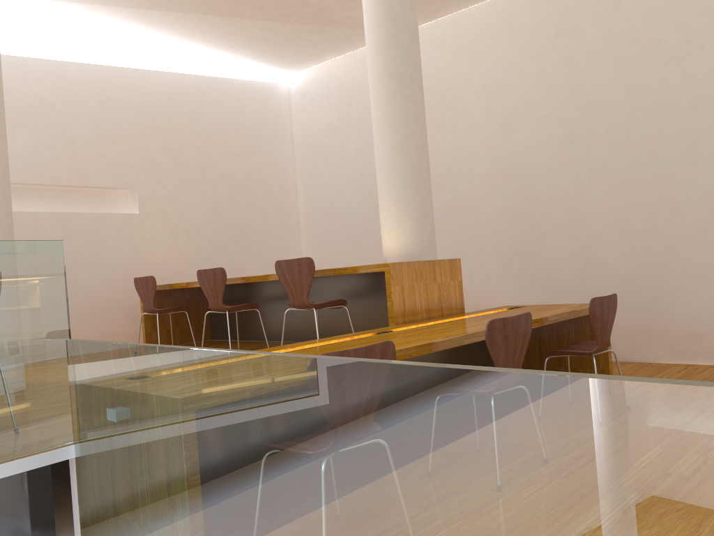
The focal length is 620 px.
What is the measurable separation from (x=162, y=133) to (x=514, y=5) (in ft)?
12.7

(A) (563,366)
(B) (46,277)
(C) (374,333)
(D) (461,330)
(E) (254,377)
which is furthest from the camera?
(A) (563,366)

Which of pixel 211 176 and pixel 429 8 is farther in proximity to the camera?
pixel 211 176

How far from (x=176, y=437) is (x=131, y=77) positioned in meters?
5.78

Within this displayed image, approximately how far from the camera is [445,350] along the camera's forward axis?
401cm

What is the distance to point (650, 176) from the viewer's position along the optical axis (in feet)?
16.7

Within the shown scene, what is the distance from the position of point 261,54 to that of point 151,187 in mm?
2060

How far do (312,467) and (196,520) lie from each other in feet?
1.87

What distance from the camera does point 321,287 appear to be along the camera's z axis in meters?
5.24

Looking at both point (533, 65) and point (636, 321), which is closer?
point (636, 321)

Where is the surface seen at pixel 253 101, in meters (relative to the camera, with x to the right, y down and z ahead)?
(-1.29, -2.07, 7.69)

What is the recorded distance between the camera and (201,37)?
6.61m

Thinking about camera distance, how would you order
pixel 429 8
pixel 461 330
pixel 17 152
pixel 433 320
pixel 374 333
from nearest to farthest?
pixel 461 330 < pixel 374 333 < pixel 433 320 < pixel 17 152 < pixel 429 8

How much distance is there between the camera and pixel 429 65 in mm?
6565

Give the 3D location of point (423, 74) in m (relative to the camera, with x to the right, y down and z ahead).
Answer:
(0.71, -2.07, 6.63)

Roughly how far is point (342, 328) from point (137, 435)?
10.7 ft

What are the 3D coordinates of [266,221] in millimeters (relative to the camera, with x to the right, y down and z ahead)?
(-1135, -578, 7712)

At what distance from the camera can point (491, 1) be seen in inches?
237

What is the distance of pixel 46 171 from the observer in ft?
19.2

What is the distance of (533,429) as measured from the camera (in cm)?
85

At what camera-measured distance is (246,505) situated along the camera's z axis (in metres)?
1.42

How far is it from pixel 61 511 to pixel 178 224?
4.41 m

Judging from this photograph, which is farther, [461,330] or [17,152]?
[17,152]
